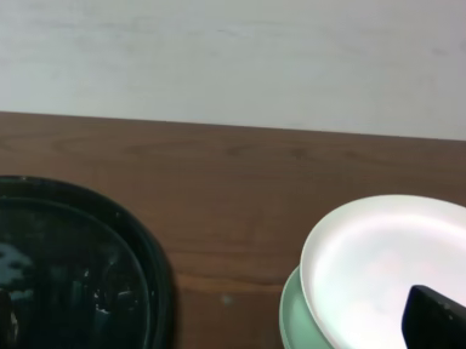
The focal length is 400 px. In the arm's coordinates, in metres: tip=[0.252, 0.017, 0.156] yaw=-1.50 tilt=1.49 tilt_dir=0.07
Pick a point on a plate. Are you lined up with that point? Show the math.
Plate: at (390, 244)
Going straight down, the gripper lands: below the image
Error right in the image: about 0.155 m
Error up in the image: about 0.190 m
Image right, in the arm's axes = (cos(yaw), sin(yaw)) = (cos(-1.50), sin(-1.50)) = (0.071, -0.997)
Image up, in the arm's axes = (-sin(yaw), cos(yaw)) = (0.997, 0.071)
Move = error right * image right + error up * image up = 0.155 * (0.071, -0.997) + 0.190 * (0.997, 0.071) = (0.200, -0.141) m
Target = tip + move = (0.252, 0.017) + (0.200, -0.141) = (0.452, -0.124) m
Length of the move = sqrt(0.200^2 + (-0.141)^2) = 0.245 m
Lined up (within 0.02 m)? 0.245 >= 0.02, so no
